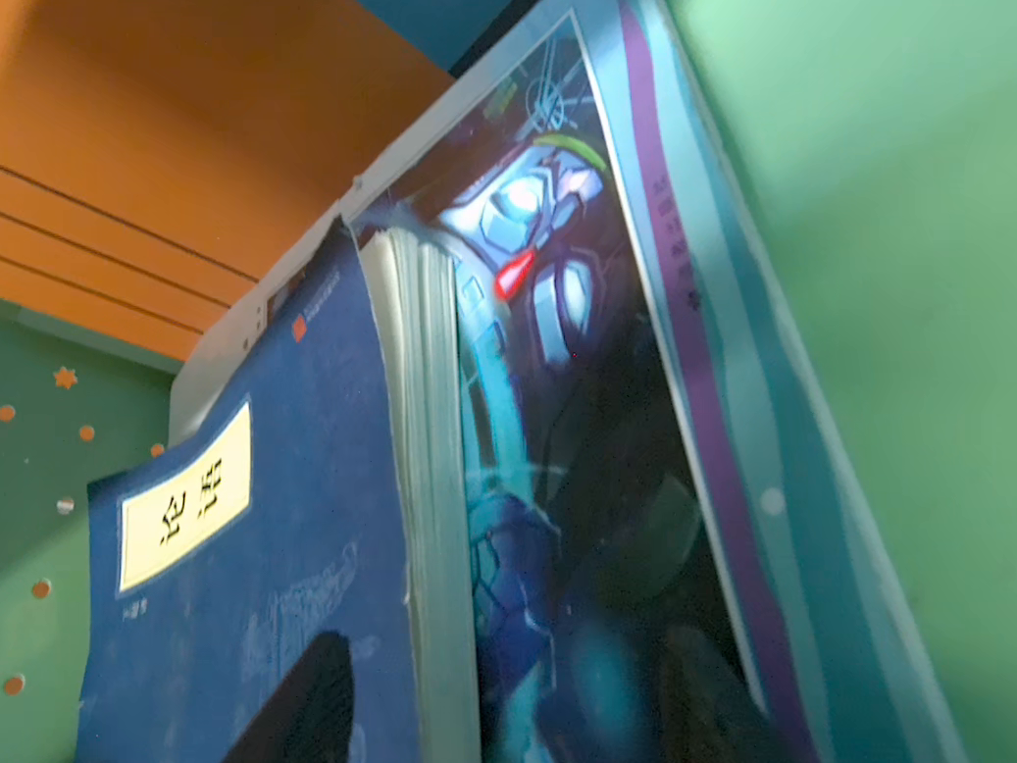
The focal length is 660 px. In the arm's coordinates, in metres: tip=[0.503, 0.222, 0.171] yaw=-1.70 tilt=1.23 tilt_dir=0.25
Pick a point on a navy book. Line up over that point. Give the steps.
Navy book: pixel (247, 542)
Spot straight below the gripper: (591, 682)
Offset right in the image ≈ -0.097 m
Offset up in the image ≈ 0.036 m
Image right, in the arm's axes = (cos(yaw), sin(yaw)) = (cos(-1.70), sin(-1.70)) = (-0.129, -0.992)
Image up, in the arm's axes = (-sin(yaw), cos(yaw)) = (0.992, -0.129)
Move = offset right × image right + offset up × image up = -0.097 × (-0.129, -0.992) + 0.036 × (0.992, -0.129) = (0.048, 0.092) m
New position = tip + move = (0.503, 0.222) + (0.048, 0.092) = (0.551, 0.314) m
Length of the move = √(0.048² + 0.092²) = 0.104 m
Lined up before moving (within 0.02 m)? 0.104 ≥ 0.02, so no
